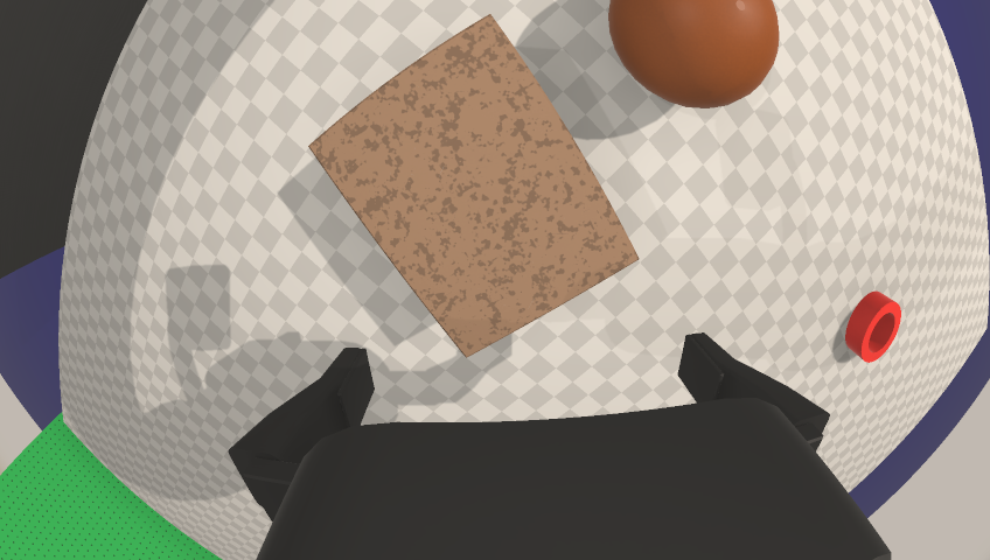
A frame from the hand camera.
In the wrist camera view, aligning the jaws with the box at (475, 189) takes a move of 2 cm left and 5 cm up.
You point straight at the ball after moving 5 cm right and 10 cm up.
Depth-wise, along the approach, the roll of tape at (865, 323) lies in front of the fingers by 6 cm.
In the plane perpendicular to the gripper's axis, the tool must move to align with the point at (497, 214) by 1 cm left and 4 cm up.
